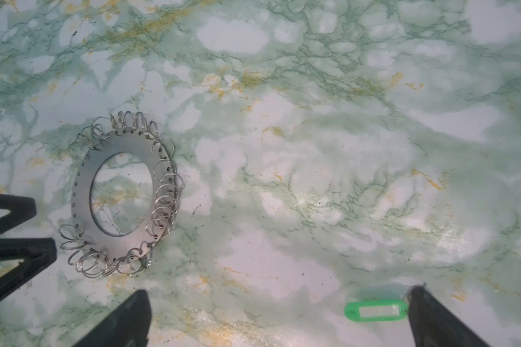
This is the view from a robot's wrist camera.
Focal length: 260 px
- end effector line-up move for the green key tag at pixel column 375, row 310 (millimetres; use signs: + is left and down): [-78, 106]
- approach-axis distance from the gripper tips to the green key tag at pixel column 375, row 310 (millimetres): 72
